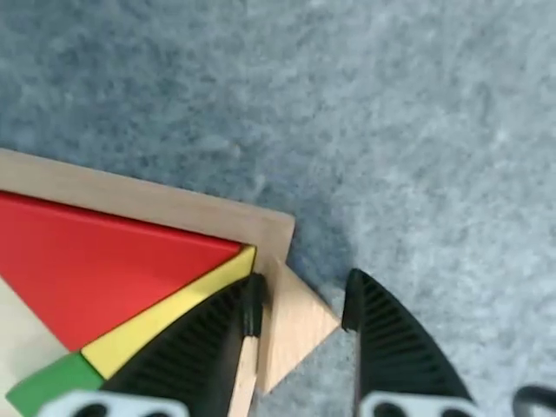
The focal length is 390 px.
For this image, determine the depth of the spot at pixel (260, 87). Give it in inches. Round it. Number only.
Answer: 4
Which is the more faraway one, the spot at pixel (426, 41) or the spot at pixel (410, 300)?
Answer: spot at pixel (410, 300)
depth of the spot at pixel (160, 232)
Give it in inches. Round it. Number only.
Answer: 5
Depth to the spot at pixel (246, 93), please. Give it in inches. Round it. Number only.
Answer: 4
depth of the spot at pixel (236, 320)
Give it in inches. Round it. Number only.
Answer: 4
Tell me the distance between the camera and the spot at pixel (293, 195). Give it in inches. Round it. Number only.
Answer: 5
